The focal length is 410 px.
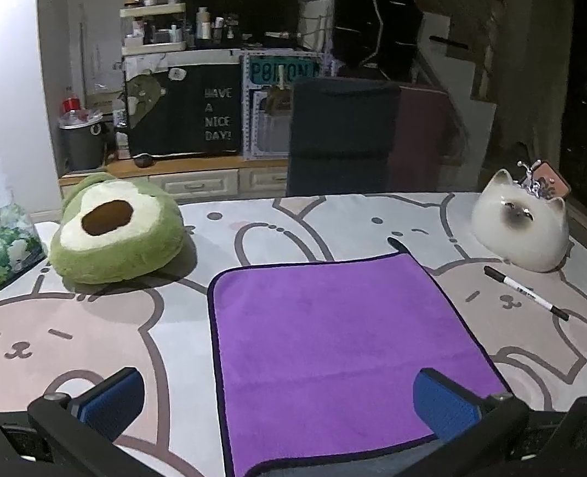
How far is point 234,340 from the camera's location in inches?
16.40

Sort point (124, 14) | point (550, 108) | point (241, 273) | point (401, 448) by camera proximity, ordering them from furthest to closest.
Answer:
point (550, 108) > point (124, 14) > point (241, 273) > point (401, 448)

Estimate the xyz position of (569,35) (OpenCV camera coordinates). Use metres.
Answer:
(2.022, -1.541, 2.237)

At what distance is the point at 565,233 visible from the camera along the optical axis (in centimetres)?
55.7

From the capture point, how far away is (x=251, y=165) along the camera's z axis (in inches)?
88.04

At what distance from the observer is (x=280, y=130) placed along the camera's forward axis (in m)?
2.186

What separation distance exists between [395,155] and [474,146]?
767mm

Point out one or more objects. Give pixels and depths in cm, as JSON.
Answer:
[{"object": "green avocado plush", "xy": [117, 232], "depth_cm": 44.8}, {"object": "purple towel", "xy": [335, 347], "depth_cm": 42.0}, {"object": "white cat-shaped jar", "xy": [520, 222], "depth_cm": 57.1}, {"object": "black marker", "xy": [526, 292], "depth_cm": 52.6}]

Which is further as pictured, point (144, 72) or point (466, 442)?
point (144, 72)

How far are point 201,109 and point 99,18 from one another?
894 mm

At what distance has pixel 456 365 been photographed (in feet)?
1.333

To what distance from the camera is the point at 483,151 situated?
100.28 inches

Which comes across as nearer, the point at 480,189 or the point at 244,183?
the point at 244,183

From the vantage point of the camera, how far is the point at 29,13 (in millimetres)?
1470

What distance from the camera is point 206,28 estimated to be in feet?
6.219

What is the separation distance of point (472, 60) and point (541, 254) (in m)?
2.104

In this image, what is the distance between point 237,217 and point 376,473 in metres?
0.452

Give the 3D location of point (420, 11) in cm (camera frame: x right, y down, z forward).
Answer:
(68.6, -123.2, 189.2)
